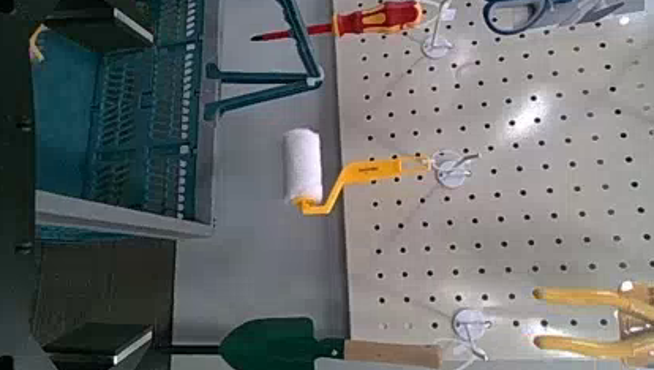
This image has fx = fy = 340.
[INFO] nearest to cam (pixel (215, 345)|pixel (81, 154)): Pixel (81, 154).
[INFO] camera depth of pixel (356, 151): 44.8 cm.
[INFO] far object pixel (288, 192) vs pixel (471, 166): Pixel (471, 166).
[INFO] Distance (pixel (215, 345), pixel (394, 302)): 24.3 cm.
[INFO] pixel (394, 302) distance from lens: 40.2 cm.
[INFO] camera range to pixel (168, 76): 36.8 cm.
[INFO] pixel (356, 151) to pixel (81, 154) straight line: 31.2 cm.
